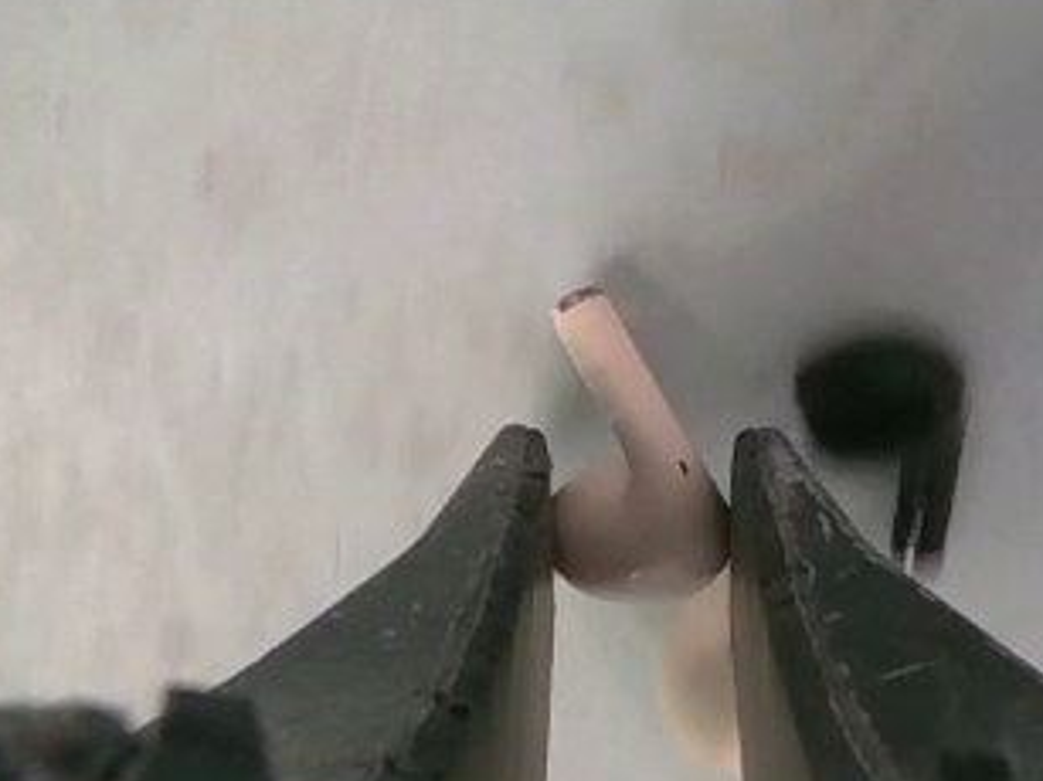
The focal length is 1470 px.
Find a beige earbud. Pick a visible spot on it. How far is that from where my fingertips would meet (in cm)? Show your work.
Where the fingertips would meet: at (640, 457), depth ≈ 14.9 cm
Beige earbud: at (640, 514), depth ≈ 14.8 cm
Forward = object depth − fingertip depth = 14.8 − 14.9 = -0.1 cm
Right of the fingertips ≈ 0.0 cm
Down from the fingertips ≈ 0.6 cm
Total distance = √(forward² + right² + down²) = √((-0.1)² + 0.0² + 0.6²) = 0.6 cm
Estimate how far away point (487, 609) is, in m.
0.100
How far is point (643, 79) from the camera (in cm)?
14.4
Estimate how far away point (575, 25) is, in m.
0.141
